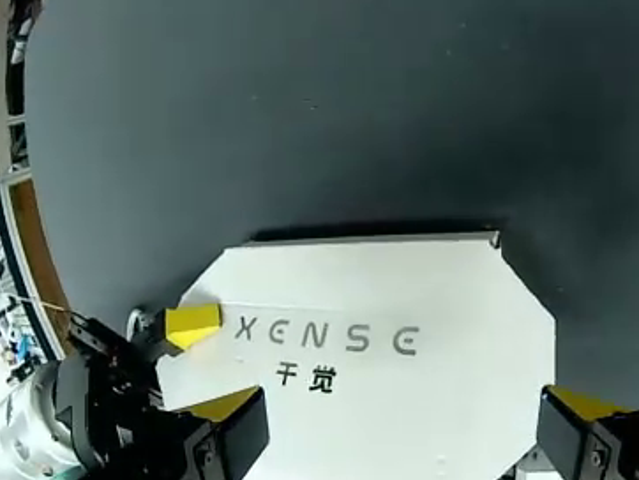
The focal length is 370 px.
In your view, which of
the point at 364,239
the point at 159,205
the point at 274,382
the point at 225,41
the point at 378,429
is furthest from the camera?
the point at 159,205

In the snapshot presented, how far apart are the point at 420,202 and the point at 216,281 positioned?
0.499ft

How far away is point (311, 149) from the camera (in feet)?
0.855

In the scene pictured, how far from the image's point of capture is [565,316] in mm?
208

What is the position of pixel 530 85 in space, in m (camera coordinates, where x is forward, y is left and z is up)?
(0.179, -0.118, 0.094)

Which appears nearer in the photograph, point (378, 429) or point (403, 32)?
point (378, 429)

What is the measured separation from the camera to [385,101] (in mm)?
225

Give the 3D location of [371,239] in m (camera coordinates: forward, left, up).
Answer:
(0.231, -0.032, 0.001)

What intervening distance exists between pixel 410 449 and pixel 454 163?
0.166m

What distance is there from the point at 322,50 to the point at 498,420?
0.245 m

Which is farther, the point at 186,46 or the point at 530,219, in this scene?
the point at 186,46

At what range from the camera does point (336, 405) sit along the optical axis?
16.9 cm

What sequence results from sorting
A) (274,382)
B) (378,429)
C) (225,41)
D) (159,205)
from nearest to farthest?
(378,429) → (274,382) → (225,41) → (159,205)

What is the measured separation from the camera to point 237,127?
0.286 m

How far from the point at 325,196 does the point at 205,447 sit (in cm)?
20.8

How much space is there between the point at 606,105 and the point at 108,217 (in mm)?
511

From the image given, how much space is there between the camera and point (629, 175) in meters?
0.163

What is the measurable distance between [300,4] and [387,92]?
97mm

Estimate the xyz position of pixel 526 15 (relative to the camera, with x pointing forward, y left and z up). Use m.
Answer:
(0.166, -0.112, 0.138)

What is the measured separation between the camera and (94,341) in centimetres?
22.8

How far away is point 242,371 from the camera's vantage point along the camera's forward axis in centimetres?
20.2

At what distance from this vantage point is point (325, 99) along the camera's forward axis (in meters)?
0.244

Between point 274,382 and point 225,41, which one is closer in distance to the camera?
point 274,382
